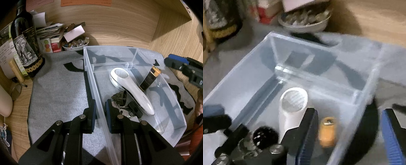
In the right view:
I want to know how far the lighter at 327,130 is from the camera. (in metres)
Around 0.145 metres.
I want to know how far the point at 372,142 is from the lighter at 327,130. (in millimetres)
I'd say 100 millimetres.
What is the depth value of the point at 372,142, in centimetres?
Maybe 21.1 centimetres.
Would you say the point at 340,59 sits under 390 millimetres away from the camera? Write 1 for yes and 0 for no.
1
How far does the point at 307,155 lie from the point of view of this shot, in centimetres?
The camera is 9.0 centimetres from the point at 307,155.
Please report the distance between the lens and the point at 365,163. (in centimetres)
I'd say 19.5 centimetres.
